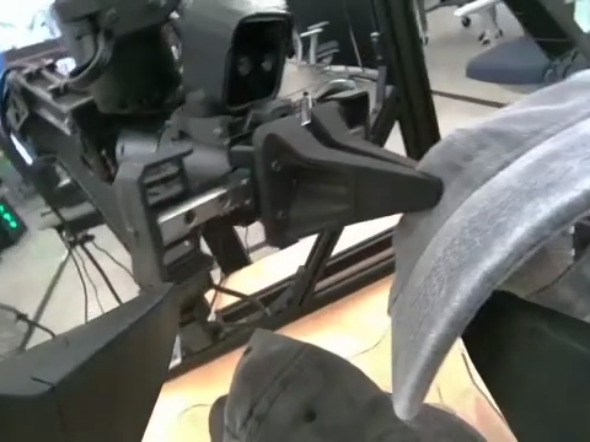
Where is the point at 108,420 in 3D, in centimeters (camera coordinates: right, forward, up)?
(-3.4, 7.0, -3.7)

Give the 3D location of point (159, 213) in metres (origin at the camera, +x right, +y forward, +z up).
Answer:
(-0.056, 0.161, 0.003)

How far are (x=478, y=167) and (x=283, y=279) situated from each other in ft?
1.580

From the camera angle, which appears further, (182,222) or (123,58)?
(123,58)

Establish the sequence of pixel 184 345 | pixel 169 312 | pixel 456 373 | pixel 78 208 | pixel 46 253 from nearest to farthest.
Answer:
pixel 169 312 < pixel 456 373 < pixel 184 345 < pixel 78 208 < pixel 46 253

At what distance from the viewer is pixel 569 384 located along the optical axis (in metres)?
0.072

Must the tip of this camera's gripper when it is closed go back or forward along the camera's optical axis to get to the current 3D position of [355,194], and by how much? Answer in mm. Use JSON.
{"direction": "forward", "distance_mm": 67}

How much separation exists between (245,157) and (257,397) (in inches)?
6.65

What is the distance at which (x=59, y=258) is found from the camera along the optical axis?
3.492 meters

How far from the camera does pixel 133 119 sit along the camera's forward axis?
0.812 feet

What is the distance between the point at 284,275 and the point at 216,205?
44.5cm

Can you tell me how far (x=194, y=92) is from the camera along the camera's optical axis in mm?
211

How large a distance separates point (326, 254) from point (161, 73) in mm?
342

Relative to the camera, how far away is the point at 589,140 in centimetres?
11.3

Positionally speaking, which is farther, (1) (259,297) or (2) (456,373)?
(1) (259,297)

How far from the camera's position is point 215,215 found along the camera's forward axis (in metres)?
0.180

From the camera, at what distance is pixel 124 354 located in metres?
0.076

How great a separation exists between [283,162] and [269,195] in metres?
0.017

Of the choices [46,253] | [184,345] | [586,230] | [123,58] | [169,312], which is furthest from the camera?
[46,253]

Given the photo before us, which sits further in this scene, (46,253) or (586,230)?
(46,253)

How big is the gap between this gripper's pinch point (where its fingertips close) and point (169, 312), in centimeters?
3.8

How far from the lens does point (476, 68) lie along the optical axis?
2.255 meters

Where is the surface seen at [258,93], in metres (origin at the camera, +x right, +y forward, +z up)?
(-0.020, 0.218, 0.070)

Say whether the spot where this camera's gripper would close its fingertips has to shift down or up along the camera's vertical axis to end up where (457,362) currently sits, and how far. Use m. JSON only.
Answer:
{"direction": "down", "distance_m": 0.125}

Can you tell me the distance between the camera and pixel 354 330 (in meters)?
0.492

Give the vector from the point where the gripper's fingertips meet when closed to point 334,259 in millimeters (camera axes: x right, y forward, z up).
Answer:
(54, 490, -38)

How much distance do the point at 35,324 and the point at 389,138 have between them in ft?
8.637
